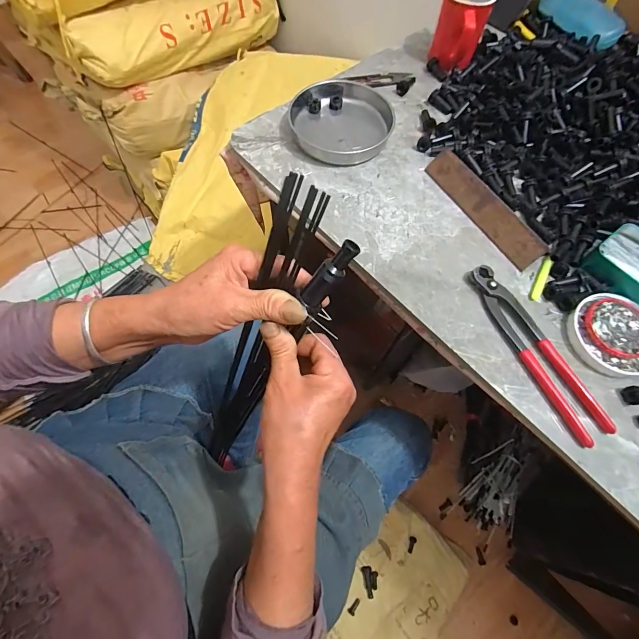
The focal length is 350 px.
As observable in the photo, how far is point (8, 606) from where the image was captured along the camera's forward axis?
0.551 feet

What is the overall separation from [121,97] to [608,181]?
3.702 ft

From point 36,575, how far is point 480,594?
1.169 meters

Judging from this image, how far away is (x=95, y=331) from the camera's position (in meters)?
0.272

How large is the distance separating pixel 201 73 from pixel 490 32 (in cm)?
83.7

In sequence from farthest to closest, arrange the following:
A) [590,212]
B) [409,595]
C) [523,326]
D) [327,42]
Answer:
[327,42], [409,595], [590,212], [523,326]

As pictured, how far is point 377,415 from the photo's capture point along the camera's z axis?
59.3 cm

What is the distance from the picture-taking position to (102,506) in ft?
0.845

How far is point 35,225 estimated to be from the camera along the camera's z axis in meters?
1.452

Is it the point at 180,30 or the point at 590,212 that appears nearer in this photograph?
the point at 590,212

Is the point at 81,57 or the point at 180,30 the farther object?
the point at 180,30

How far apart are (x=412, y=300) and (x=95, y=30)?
101.4 cm

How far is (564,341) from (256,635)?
0.387 m

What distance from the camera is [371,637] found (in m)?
0.888

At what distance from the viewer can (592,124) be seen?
0.481 m

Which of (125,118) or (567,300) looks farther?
(125,118)

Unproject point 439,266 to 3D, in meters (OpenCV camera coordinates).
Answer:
(0.140, -0.062, 0.409)

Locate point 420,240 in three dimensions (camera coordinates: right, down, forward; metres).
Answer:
(0.123, -0.096, 0.424)

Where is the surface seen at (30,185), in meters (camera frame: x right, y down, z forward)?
(-1.289, -0.595, 1.554)

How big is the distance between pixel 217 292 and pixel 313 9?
1390 millimetres

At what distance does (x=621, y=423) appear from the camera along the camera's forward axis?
34.5 cm

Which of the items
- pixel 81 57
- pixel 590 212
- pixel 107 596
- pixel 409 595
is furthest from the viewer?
pixel 409 595

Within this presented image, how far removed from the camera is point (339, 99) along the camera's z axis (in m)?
0.516
